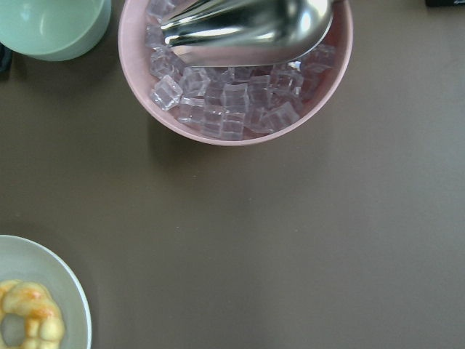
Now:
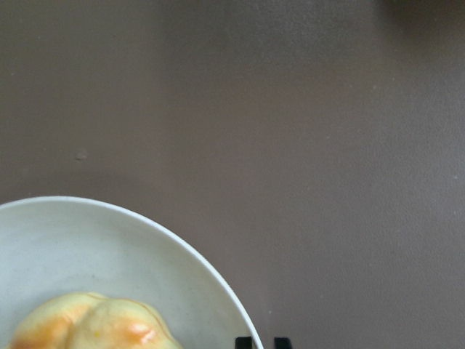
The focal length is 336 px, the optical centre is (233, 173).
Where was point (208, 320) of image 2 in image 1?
[52, 281]
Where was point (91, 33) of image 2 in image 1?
[14, 152]
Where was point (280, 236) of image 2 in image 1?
[90, 246]
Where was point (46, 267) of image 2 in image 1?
out of view
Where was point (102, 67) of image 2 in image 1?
[18, 169]
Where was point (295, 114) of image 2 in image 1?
[100, 192]
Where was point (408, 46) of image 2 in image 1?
[146, 166]
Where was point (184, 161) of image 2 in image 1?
[52, 212]
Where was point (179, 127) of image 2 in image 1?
[50, 197]
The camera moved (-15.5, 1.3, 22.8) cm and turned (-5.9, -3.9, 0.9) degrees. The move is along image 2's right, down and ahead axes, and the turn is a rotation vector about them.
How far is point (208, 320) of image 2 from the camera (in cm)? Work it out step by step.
Match in image 1: (52, 281)
Lens distortion: small
With the camera's turn undone = (52, 281) rotated by (5.9, 3.9, -0.9) degrees = (86, 244)
Shift in x = 86 - 208 = -122 px
Pixels from centre = 86 - 233 = -147 px
Depth = (focal length * move right - pixels from centre * move ahead) / shift = (336 * (-15.5) - (-147) * 22.8) / (-122) = (-5208 - (-3351.6)) / (-122) = -1856.4 / (-122) = 15.2 cm
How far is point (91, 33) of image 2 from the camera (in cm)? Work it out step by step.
Match in image 1: (14, 152)
Lens distortion: small
With the camera's turn undone = (14, 152) rotated by (5.9, 3.9, -0.9) degrees = (43, 122)
Shift in y = 122 - 33 = 89 px
Pixels from centre = 122 - 173 = -51 px
Depth = (focal length * move down - pixels from centre * move ahead) / shift = (336 * 1.3 - (-51) * 22.8) / 89 = (436.8 - (-1162.8)) / 89 = 1599.6 / 89 = 18.0 cm
